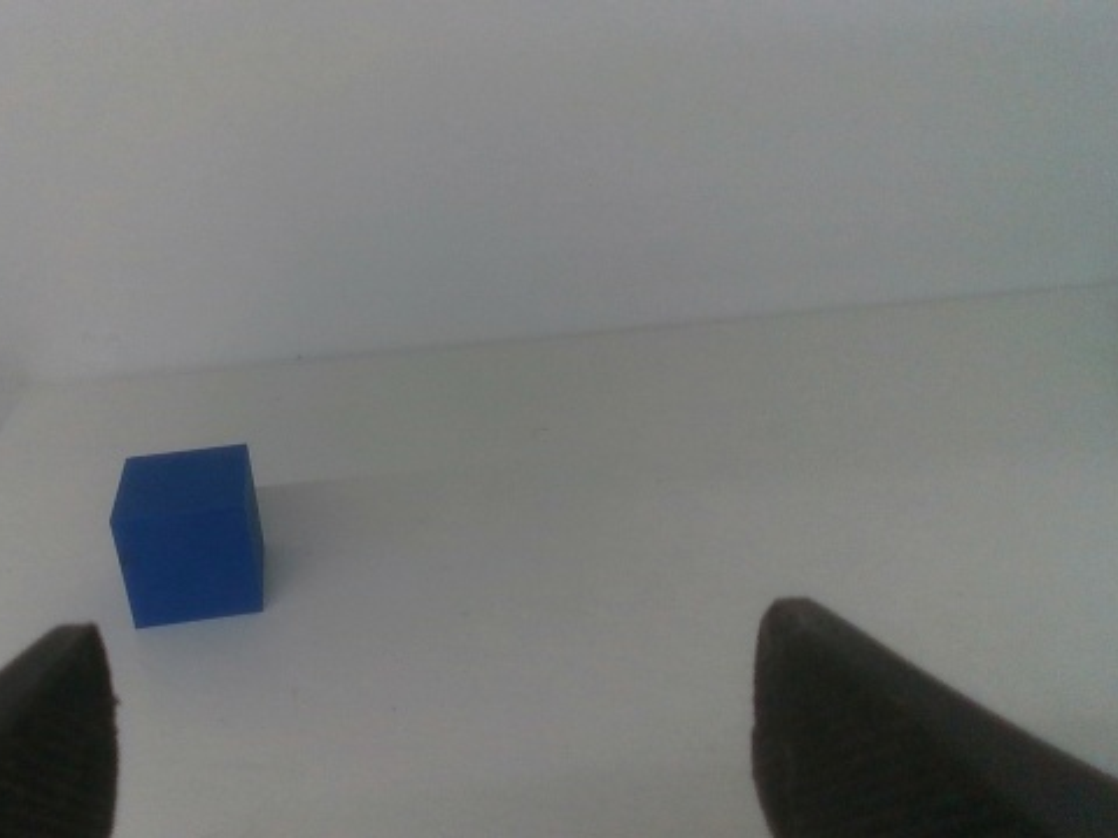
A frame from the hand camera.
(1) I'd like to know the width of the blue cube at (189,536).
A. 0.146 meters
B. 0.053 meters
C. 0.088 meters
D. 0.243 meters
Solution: B.
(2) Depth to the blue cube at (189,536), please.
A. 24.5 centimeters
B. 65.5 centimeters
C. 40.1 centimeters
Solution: C.
